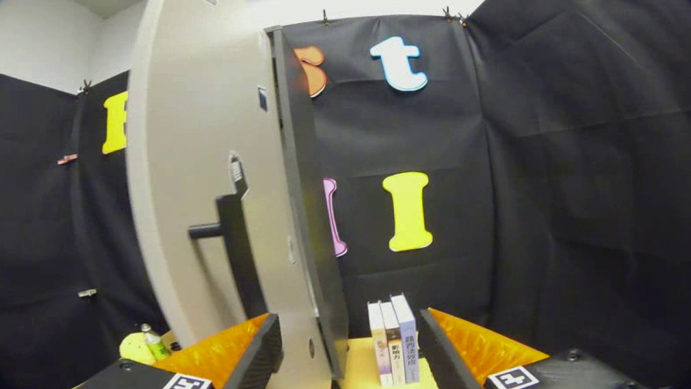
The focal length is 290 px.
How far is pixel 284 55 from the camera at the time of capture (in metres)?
0.46

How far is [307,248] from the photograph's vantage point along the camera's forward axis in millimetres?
470

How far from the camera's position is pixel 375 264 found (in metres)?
0.95

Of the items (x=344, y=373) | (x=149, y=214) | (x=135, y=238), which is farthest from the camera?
(x=135, y=238)

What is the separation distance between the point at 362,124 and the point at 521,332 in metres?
1.03

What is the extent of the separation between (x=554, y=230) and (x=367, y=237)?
60.7cm

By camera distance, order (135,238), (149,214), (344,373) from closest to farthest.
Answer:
1. (149,214)
2. (344,373)
3. (135,238)

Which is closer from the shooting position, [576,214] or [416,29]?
[576,214]

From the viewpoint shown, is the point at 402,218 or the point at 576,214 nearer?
the point at 576,214

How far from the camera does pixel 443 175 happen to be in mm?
934

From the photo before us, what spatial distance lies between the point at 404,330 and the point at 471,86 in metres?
0.93

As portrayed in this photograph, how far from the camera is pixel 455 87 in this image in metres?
0.92

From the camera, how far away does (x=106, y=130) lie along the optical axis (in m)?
0.90

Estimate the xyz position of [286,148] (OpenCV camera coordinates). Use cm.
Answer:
(-9.7, -8.7, 46.8)

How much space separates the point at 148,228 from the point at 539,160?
0.92 m

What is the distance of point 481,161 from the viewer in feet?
3.03

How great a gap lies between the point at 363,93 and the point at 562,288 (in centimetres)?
97.7

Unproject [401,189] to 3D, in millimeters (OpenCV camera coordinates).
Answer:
(184, -20, 940)

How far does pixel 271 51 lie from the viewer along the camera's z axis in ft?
1.49

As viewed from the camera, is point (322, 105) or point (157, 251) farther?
point (322, 105)

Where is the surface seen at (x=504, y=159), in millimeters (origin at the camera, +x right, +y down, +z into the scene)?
(536, -136, 865)

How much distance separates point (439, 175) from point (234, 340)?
91.0cm

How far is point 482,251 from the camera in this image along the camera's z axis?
36.90 inches
